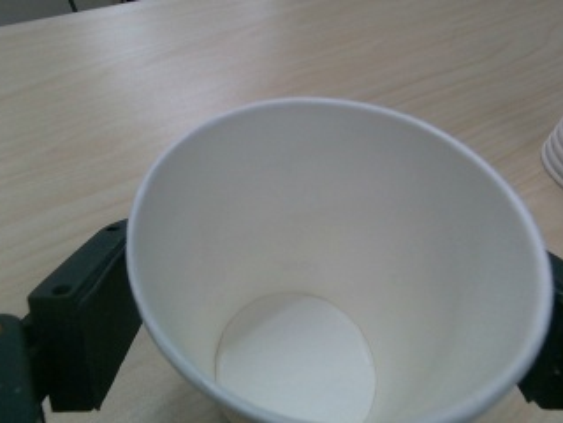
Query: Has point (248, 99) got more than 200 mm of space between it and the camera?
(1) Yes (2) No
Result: 1
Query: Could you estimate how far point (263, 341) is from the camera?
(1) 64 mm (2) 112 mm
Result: 2
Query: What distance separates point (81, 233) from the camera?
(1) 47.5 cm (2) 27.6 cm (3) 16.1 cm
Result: 3
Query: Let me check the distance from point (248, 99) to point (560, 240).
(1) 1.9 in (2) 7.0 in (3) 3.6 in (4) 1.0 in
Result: 2
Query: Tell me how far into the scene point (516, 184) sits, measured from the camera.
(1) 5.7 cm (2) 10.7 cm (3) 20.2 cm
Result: 3
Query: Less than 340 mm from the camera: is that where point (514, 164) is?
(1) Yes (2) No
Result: 1
